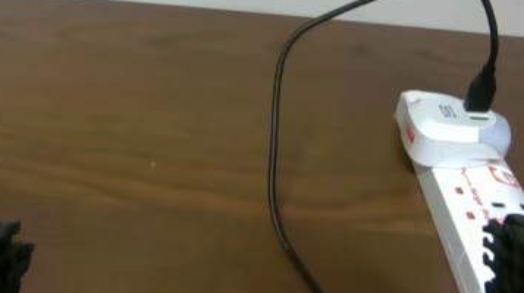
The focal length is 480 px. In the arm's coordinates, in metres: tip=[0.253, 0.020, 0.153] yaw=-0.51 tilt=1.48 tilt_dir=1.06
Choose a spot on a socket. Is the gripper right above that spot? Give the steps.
Socket: pixel (470, 213)
Where the gripper would land: below the image
Offset right in the image ≈ 0.143 m
Offset up in the image ≈ 0.153 m
Image right, in the arm's axes = (cos(yaw), sin(yaw)) = (cos(-0.51), sin(-0.51)) = (0.873, -0.488)
Image up, in the arm's axes = (-sin(yaw), cos(yaw)) = (0.488, 0.873)
Move = offset right × image right + offset up × image up = 0.143 × (0.873, -0.488) + 0.153 × (0.488, 0.873) = (0.200, 0.064) m
New position = tip + move = (0.253, 0.020) + (0.200, 0.064) = (0.453, 0.084) m
Distance to move = √(0.200² + 0.064²) = 0.210 m
Lined up (within 0.02 m)? 0.210 ≥ 0.02, so no
